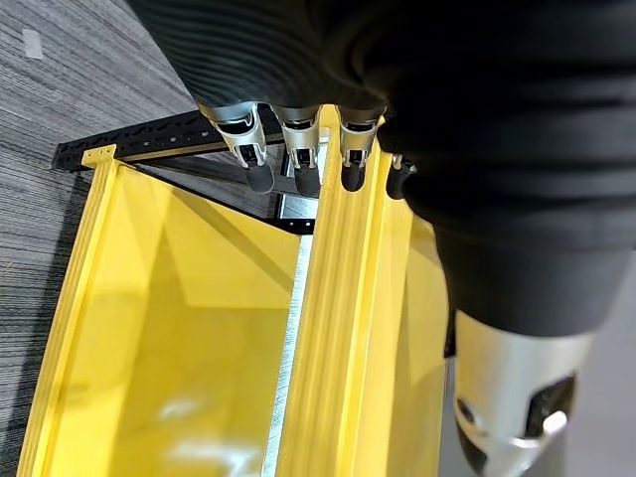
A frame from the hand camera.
Q: between the point at (56, 251) and the point at (485, 446) which is further from camera
A: The point at (56, 251).
Q: between the point at (160, 20) and the point at (6, 278) which is further from camera
A: The point at (6, 278).
Q: between the point at (21, 95) and the point at (272, 269) which is further from camera
A: The point at (272, 269).
Q: What's the distance from my viewpoint to the point at (480, 375) in cm?
A: About 6.3 cm.
